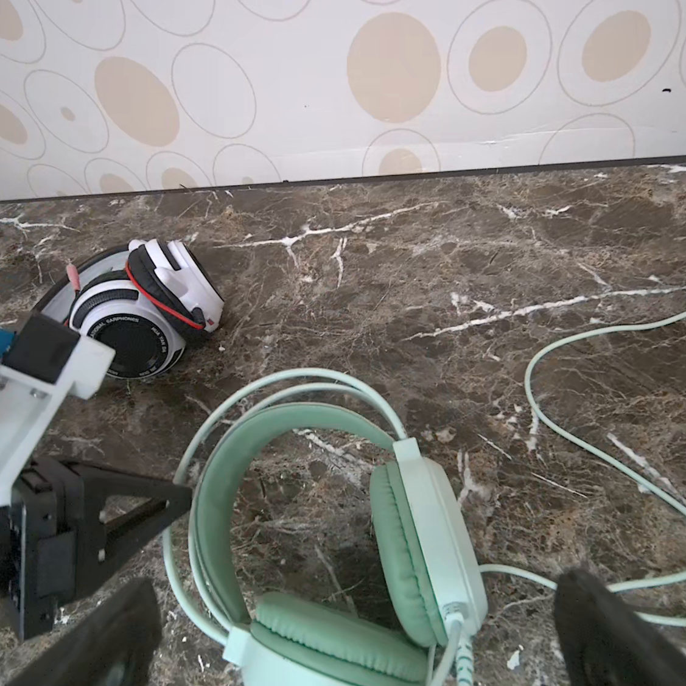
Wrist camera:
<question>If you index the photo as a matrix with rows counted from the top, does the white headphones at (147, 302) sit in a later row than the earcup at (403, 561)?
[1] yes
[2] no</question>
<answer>[2]</answer>
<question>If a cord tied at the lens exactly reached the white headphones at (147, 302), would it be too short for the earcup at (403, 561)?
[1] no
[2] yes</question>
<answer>[1]</answer>
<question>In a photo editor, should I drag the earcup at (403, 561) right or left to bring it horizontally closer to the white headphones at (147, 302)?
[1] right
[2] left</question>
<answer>[2]</answer>
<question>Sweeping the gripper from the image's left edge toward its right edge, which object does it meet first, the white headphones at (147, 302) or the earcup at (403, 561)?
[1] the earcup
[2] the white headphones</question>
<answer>[2]</answer>
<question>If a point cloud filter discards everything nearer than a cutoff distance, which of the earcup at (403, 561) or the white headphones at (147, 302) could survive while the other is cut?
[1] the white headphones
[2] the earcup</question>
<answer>[1]</answer>
